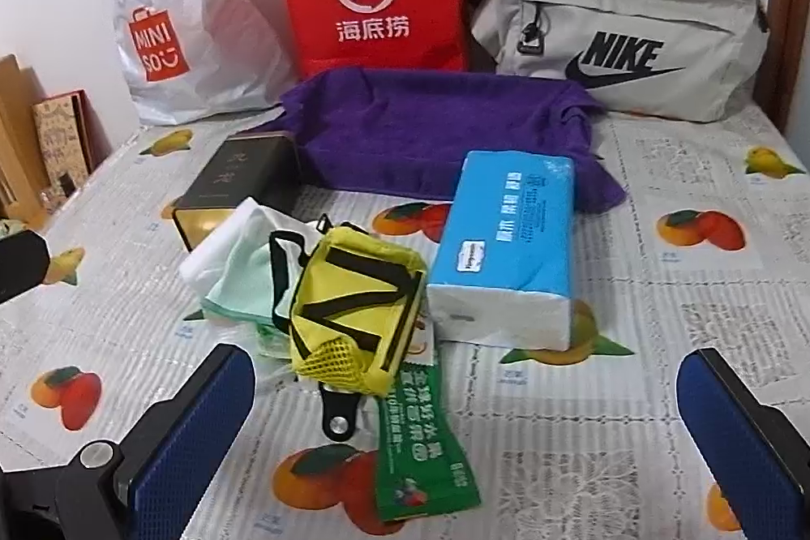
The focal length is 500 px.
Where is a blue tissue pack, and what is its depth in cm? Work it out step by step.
Pixel: (508, 237)
Opposite edges: (438, 247), (572, 250)
Size in the image = sqrt((572 - 438)^2 + (250 - 247)^2) = 134 px
Actual size ≈ 8.8 cm
Distance from the camera = focal length * actual size / size in the image = 500 * 8.8 / 134 = 32.8 cm
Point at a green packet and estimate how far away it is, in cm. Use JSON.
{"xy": [425, 453], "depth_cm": 26.0}
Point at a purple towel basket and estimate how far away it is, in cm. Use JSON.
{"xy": [441, 129], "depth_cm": 56.2}
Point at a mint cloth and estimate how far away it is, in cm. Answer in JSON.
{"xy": [235, 276], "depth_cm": 31.3}
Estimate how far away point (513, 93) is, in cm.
59.3
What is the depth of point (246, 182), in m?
0.39
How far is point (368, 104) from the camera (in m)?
0.62
